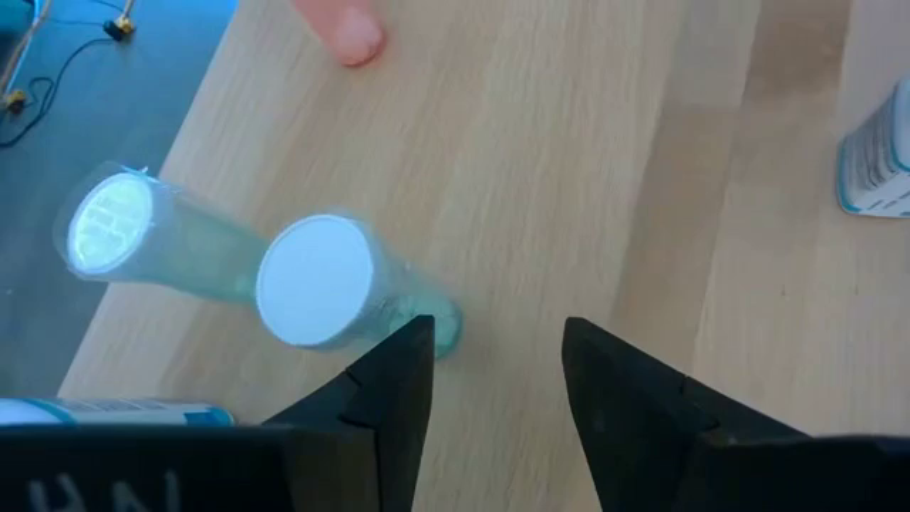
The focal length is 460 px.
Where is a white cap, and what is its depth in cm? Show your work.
Location: (314, 283)
Edges: (292, 343), (338, 216)
Span in pixels = sqrt((338 - 292)^2 + (343 - 216)^2) = 135 px
True span: about 2.6 cm
Depth = focal length * true span / span in pixels = 460 * 2.6 / 135 = 8.9 cm
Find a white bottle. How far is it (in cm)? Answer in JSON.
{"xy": [873, 158], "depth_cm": 21.7}
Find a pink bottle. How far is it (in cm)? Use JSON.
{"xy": [349, 26], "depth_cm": 16.7}
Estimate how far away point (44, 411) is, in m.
0.107
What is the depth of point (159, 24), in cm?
204.2
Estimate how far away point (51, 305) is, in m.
1.744
